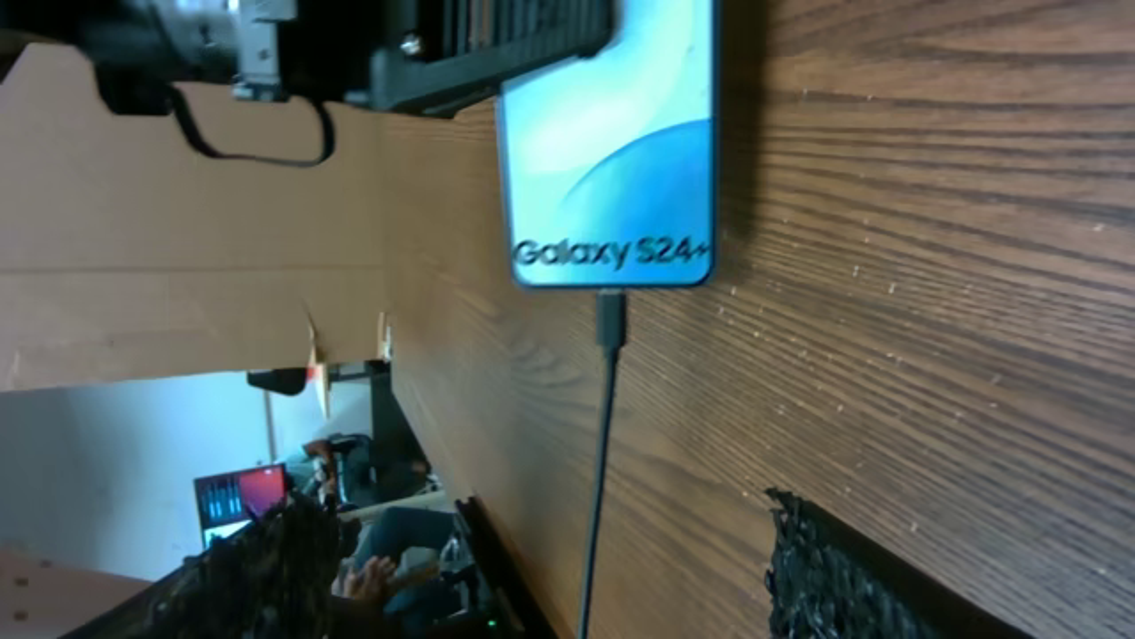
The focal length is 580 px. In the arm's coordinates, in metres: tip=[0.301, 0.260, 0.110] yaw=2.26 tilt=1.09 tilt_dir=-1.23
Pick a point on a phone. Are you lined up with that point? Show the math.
Phone: at (605, 116)
Going straight down, the gripper lands at: (962, 421)
Offset right in the image ≈ -0.093 m
Offset up in the image ≈ 0.091 m
Image right, in the arm's axes = (cos(yaw), sin(yaw)) = (cos(2.26), sin(2.26)) = (-0.636, 0.772)
Image up, in the arm's axes = (-sin(yaw), cos(yaw)) = (-0.772, -0.636)
Move = offset right * image right + offset up * image up = -0.093 * (-0.636, 0.772) + 0.091 * (-0.772, -0.636) = (-0.011, -0.130) m
New position = tip + move = (0.301, 0.260) + (-0.011, -0.130) = (0.290, 0.130) m
Length of the move = sqrt((-0.011)^2 + (-0.130)^2) = 0.130 m
Lined up (within 0.02 m)? 0.130 >= 0.02, so no
